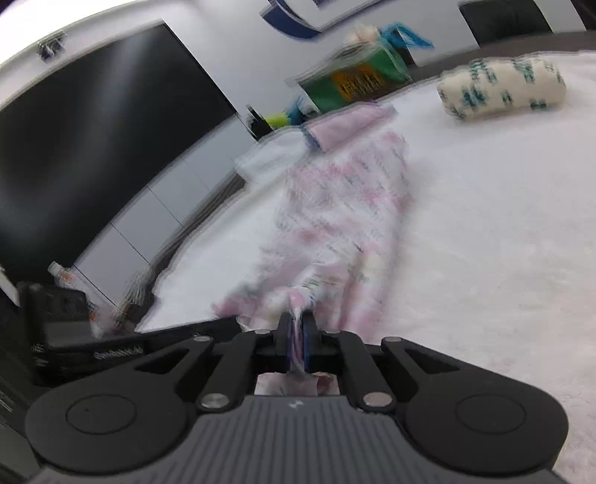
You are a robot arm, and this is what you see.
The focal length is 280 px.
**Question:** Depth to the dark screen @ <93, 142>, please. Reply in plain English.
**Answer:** The dark screen @ <93, 142> is at a depth of 1.46 m.

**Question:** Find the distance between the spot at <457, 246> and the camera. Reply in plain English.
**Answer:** The spot at <457, 246> lies at roughly 0.20 m from the camera.

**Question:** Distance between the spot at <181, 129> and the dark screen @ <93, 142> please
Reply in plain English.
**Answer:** The spot at <181, 129> and the dark screen @ <93, 142> sit about 0.74 m from each other.

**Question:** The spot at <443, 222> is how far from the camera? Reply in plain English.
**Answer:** The photo places the spot at <443, 222> at a depth of 0.23 m.

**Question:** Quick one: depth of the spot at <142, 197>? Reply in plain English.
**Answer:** The camera is separated from the spot at <142, 197> by 1.80 m.

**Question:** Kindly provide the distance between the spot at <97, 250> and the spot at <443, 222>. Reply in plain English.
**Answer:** Measured in 3D, the distance from the spot at <97, 250> to the spot at <443, 222> is 2.00 m.

